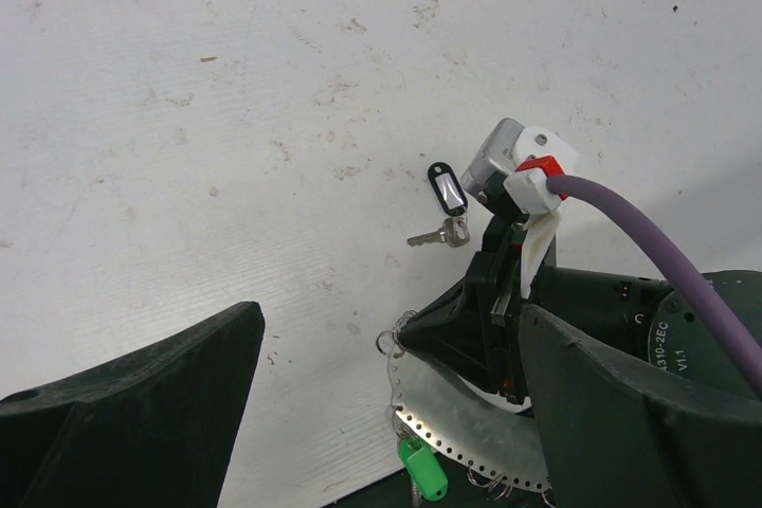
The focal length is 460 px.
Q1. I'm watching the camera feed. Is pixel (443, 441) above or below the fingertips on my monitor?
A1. Below.

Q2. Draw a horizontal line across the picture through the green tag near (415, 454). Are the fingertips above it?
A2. Yes.

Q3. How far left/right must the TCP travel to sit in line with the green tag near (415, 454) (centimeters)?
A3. Right: 1.2 cm.

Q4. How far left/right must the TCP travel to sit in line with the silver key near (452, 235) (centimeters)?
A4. Right: 4.2 cm.

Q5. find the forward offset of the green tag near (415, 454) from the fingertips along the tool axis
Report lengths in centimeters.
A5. About 1.8 cm.

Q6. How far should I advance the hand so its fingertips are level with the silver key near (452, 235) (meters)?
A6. About 0.171 m.

